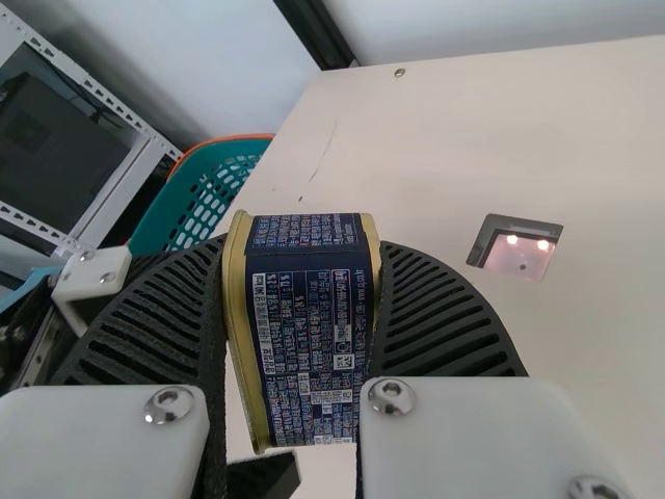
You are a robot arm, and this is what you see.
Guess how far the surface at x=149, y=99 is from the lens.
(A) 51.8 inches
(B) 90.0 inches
A

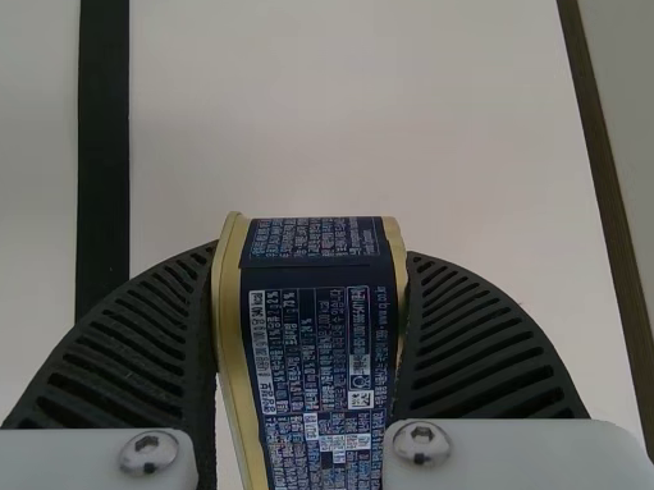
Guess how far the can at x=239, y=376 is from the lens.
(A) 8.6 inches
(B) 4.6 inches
B

